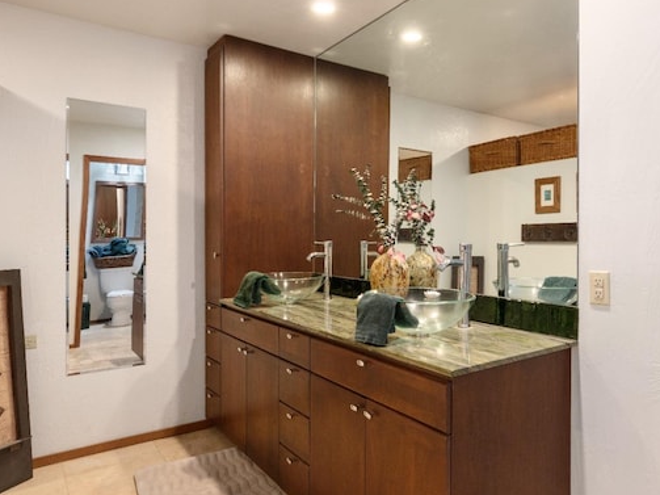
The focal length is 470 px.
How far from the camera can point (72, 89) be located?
2951mm

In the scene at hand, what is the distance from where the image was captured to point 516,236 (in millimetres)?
2014

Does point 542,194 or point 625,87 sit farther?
point 542,194

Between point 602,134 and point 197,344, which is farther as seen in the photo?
point 197,344

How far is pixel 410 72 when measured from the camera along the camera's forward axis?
2636 mm

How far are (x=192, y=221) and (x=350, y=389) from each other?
1.95m

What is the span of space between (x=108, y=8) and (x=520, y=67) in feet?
7.62

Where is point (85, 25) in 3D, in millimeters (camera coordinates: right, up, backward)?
(-1489, 1361, -2978)

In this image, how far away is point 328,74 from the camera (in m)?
3.30

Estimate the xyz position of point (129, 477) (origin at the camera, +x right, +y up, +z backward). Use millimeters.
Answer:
(-1127, -1297, -2764)

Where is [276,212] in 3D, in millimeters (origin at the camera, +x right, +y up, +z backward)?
(-364, 245, -3266)

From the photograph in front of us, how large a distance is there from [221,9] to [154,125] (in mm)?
898

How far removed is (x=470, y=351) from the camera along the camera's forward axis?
5.37 ft

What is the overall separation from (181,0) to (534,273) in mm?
2356

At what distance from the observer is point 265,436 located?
2540mm

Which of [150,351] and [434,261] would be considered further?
[150,351]

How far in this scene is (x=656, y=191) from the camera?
1.49 metres

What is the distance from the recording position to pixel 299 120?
10.9 ft

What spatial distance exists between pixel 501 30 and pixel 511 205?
85 cm

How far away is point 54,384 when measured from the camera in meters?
2.94

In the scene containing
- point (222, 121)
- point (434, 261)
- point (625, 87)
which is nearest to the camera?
point (625, 87)

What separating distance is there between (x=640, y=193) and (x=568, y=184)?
11.6 inches

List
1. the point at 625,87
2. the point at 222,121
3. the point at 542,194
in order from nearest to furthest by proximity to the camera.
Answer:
the point at 625,87 < the point at 542,194 < the point at 222,121
